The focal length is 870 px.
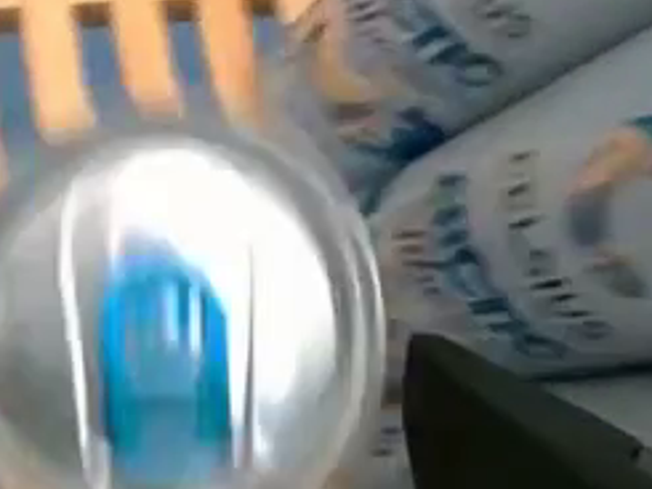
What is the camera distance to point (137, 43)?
245mm

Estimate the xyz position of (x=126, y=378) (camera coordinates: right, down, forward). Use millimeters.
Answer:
(-23, 16, 98)

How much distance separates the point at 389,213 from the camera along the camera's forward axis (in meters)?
0.205

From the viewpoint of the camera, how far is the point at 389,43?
19.7 cm

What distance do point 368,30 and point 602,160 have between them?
0.248 ft

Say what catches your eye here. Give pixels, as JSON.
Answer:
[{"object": "silver-and-blue can", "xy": [161, 336]}]

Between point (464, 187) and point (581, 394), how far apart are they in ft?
0.148

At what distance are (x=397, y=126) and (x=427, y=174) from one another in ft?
0.066

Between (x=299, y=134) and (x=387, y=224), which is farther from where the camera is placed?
(x=299, y=134)

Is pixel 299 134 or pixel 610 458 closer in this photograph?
pixel 610 458

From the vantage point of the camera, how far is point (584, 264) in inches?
5.97

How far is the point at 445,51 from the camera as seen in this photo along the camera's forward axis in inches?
7.26

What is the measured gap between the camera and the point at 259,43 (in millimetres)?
264

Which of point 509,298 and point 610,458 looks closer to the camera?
point 610,458

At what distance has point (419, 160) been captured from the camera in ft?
0.677

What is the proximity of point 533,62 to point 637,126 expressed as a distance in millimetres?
38

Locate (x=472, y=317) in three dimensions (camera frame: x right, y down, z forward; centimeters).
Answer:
(2.8, 1.4, 18.1)

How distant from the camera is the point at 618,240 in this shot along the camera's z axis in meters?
0.144
